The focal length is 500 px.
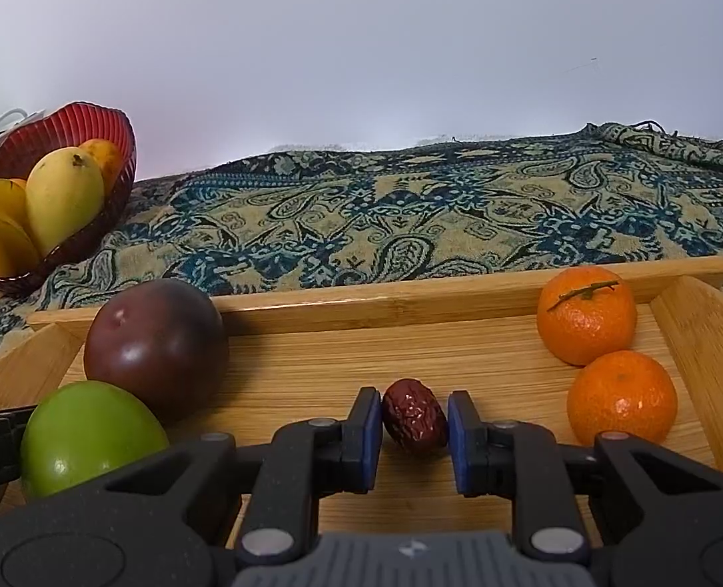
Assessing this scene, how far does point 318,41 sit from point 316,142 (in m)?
0.116

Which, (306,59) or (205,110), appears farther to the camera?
(205,110)

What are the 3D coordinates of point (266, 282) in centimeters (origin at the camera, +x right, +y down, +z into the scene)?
(-5.5, -0.6, 28.3)

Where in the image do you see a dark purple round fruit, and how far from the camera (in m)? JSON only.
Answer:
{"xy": [157, 350], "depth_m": 0.179}

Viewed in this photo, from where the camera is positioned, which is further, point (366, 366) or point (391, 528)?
point (366, 366)

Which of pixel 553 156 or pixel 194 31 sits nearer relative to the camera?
pixel 553 156

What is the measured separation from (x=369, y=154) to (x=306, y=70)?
14.0cm

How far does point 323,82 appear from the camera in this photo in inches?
19.93

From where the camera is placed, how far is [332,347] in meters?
0.214

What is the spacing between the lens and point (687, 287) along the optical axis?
0.582ft

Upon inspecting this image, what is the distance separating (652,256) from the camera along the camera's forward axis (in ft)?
0.778

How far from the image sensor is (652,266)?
19.1 cm

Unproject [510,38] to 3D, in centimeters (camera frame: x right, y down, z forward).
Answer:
(14.9, -26.4, 45.0)

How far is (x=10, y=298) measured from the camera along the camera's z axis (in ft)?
1.206

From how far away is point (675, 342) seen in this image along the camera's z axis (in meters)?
0.173

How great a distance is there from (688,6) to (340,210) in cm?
44.2

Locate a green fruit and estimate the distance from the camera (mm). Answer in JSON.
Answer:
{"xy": [87, 434], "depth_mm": 131}

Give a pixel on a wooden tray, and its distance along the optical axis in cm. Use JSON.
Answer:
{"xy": [714, 361], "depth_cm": 15.0}

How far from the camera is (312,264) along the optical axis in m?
0.290

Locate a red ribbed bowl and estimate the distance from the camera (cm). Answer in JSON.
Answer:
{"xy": [87, 129], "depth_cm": 43.9}

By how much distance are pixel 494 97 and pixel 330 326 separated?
0.380 m
